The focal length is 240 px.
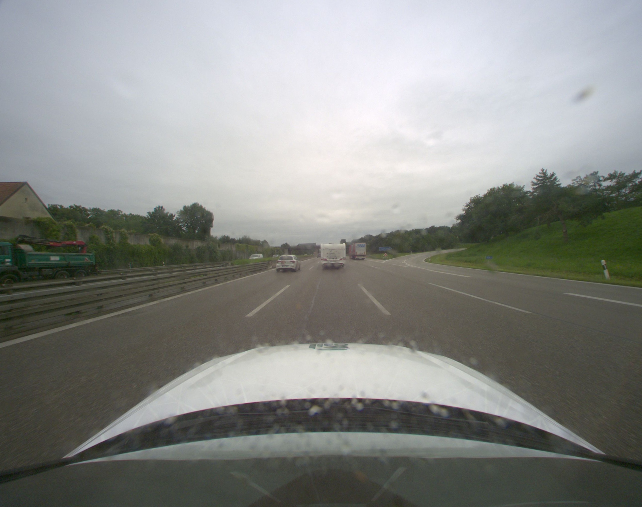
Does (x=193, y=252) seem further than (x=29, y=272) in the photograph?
Yes

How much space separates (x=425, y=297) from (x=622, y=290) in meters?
7.78

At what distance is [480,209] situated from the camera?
48311mm

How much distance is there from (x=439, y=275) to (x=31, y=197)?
4813 centimetres

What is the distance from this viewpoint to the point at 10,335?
4.79 meters

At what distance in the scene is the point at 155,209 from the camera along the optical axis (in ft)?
220

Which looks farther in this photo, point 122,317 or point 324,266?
point 324,266

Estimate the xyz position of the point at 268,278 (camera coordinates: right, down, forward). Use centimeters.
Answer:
(-349, 163, 1476)

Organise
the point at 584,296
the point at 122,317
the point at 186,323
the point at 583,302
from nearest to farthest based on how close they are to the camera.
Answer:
the point at 186,323, the point at 122,317, the point at 583,302, the point at 584,296

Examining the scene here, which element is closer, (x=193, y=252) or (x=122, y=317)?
(x=122, y=317)

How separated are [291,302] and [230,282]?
7.01 m

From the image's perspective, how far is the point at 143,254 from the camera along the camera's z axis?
3973 centimetres

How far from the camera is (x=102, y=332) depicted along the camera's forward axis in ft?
15.7

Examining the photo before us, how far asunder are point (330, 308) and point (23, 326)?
6.91m

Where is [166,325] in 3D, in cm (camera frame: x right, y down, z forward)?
(-354, 160, 533)

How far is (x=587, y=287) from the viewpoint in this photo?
9921 millimetres

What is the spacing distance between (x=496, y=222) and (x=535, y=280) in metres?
40.0

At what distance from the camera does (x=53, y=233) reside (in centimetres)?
2584

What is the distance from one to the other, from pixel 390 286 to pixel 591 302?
607 centimetres

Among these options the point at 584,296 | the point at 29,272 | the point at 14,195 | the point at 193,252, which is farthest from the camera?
the point at 193,252

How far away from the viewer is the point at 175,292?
9.97 m

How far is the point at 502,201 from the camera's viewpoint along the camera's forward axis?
45.6 metres

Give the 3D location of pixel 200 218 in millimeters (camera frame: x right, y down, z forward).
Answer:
(-34746, -9287, 66526)
